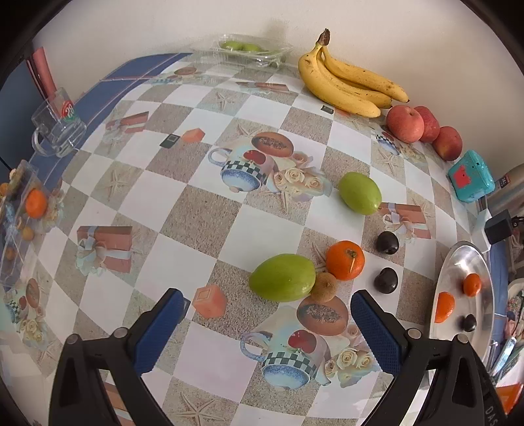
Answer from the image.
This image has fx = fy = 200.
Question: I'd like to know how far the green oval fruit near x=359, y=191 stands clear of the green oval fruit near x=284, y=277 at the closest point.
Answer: approximately 8.2 centimeters

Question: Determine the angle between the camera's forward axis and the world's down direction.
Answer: approximately 26 degrees

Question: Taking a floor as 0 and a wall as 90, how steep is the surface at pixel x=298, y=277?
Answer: approximately 14 degrees

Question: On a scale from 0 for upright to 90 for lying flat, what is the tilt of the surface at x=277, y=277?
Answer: approximately 66 degrees

